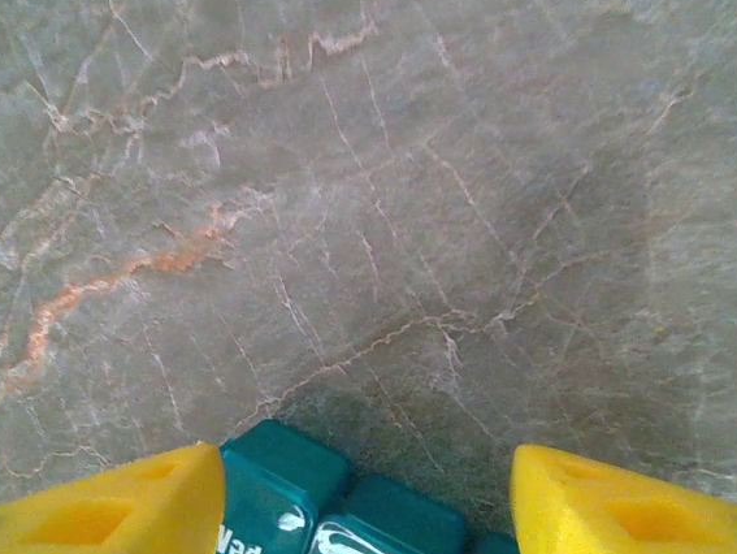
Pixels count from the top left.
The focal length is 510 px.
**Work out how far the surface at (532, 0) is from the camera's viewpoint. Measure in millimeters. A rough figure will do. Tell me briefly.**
Roughly 97 mm.

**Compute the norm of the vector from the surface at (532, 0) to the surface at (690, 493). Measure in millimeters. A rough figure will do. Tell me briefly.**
I'd say 89 mm.

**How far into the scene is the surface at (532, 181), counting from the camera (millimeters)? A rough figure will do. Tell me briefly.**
101 mm, roughly.

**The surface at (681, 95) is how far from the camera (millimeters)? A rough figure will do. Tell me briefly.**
Roughly 91 mm.

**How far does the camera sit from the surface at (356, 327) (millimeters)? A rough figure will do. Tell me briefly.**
Close to 118 mm.

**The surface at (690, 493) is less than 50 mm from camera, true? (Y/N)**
N

